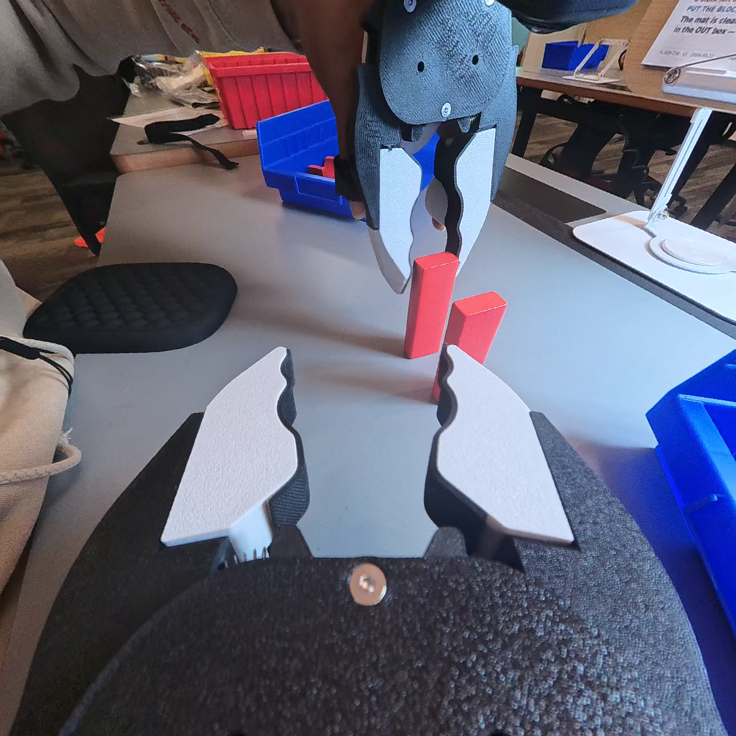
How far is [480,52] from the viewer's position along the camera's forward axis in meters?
0.149

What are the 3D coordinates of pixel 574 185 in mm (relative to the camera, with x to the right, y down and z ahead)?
(358, -316, 534)

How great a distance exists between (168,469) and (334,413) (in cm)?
16.8

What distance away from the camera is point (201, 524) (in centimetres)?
6.2

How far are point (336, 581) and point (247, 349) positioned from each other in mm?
264

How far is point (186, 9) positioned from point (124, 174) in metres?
0.571

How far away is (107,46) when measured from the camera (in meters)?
0.207

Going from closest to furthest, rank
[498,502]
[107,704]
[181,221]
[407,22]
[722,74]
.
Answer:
1. [107,704]
2. [498,502]
3. [407,22]
4. [722,74]
5. [181,221]

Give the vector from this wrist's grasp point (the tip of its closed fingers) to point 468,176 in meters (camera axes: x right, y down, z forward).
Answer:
(0.061, -0.108, 0.043)

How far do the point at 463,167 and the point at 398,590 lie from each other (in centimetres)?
21.1

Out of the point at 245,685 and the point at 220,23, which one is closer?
the point at 245,685

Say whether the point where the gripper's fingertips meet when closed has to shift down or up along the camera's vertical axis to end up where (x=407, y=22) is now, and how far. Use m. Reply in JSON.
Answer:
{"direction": "up", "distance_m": 0.140}

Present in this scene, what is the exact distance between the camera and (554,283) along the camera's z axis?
348mm

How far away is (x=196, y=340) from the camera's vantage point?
28.8cm

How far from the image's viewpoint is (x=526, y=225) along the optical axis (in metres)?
0.441

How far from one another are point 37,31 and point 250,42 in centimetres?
13.6

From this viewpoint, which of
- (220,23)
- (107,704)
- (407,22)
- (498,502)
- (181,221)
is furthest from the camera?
(181,221)

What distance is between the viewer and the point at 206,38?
0.199 meters

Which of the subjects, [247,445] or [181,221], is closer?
[247,445]

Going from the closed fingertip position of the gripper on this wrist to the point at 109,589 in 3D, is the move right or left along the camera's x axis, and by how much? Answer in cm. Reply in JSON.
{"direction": "left", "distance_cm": 4.4}

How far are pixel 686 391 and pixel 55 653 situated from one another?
10.72 inches

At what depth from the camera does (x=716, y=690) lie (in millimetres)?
141

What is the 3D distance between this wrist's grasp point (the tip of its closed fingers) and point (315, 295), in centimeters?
21.5

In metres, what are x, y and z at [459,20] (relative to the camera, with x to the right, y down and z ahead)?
(0.041, -0.156, 0.139)

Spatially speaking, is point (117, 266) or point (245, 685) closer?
point (245, 685)

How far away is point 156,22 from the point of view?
0.193 metres

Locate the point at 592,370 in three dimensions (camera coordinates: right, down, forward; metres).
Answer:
(0.193, 0.002, 0.265)
